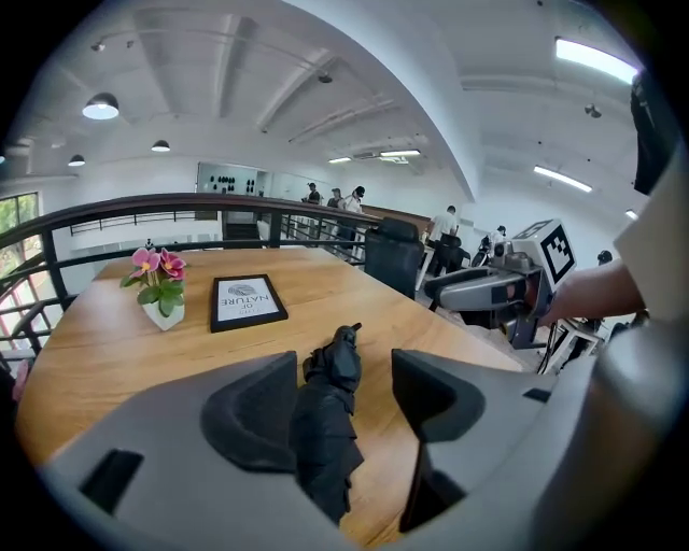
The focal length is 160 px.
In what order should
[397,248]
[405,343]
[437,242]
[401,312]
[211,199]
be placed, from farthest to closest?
[437,242]
[397,248]
[211,199]
[401,312]
[405,343]

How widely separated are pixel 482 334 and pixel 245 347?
260.7cm

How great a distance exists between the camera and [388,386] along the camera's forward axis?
0.227m

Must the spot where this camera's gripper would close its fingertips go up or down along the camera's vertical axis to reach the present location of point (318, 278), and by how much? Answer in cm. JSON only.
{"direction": "up", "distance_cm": 3.8}

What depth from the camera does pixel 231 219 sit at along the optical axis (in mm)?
4555

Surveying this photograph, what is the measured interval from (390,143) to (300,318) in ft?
16.852

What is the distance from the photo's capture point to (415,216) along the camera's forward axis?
4580mm

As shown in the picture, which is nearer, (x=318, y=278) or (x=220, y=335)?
(x=220, y=335)

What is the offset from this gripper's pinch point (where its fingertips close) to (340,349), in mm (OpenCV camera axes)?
(-15, 48, 97)

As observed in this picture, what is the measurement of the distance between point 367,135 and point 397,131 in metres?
0.884

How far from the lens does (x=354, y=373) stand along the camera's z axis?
186 millimetres

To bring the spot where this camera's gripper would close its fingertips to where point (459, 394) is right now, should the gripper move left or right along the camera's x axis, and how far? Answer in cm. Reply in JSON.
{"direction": "right", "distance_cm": 2.9}

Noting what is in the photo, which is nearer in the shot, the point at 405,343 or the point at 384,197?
the point at 405,343

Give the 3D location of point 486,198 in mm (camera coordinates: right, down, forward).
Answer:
(3708, -1998, 3283)

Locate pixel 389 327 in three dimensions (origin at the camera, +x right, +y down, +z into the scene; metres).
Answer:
(0.105, 0.132, 0.378)

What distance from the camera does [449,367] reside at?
5.6 centimetres

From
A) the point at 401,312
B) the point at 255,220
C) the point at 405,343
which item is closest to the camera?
the point at 405,343

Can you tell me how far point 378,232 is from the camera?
1270mm

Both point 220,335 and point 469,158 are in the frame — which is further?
point 469,158

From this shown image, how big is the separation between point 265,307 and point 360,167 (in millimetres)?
6596

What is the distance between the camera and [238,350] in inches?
8.92

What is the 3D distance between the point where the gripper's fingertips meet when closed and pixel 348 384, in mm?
103

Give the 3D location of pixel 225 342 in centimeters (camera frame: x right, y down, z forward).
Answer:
(-20.7, 11.9, 23.0)

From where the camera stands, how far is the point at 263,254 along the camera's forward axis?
0.643m

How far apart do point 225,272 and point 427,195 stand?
5321 millimetres

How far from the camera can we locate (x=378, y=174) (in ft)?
16.785

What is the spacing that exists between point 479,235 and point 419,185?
228.2cm
